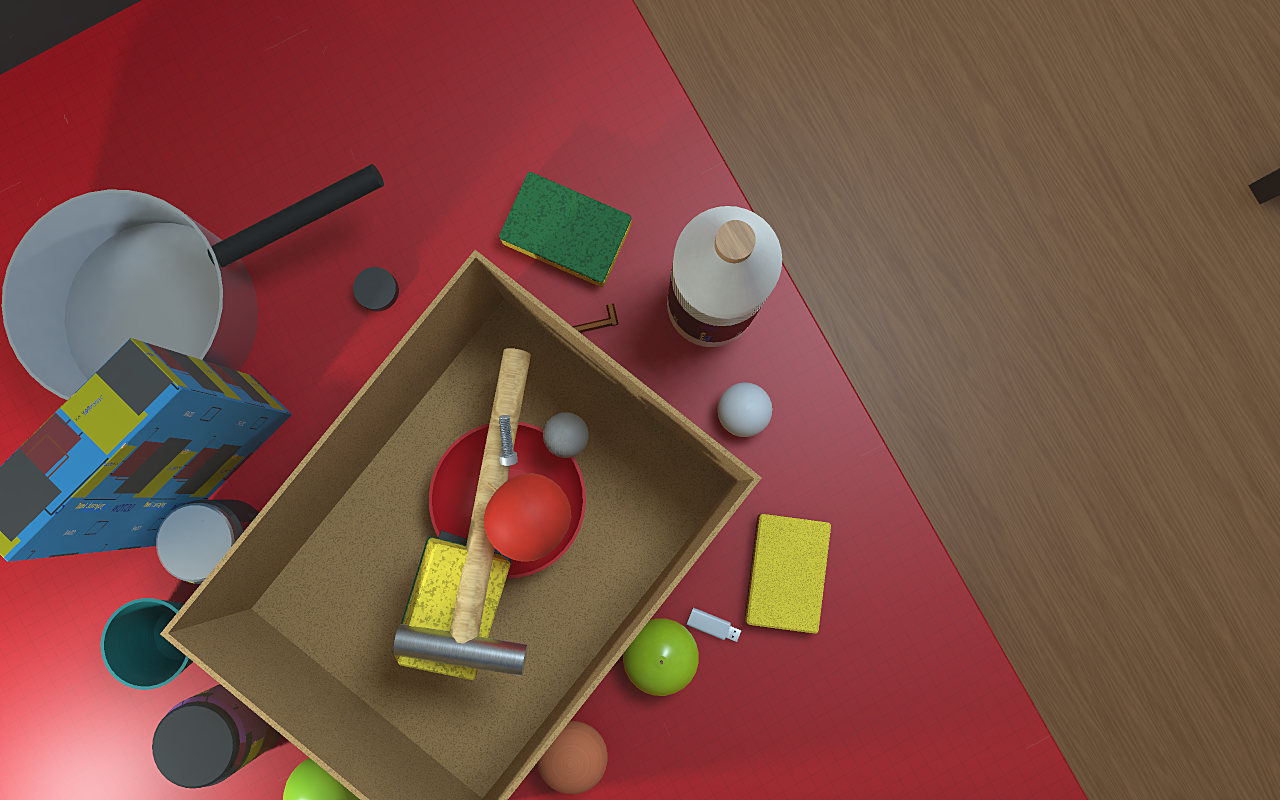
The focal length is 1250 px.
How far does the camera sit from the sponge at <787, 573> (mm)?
1198
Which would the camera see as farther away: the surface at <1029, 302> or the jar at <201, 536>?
surface at <1029, 302>
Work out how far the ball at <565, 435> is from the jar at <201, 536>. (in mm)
340
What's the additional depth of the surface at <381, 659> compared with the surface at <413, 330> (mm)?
194
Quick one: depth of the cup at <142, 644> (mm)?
1191
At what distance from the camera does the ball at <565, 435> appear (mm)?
1145
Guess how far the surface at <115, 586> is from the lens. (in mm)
1221
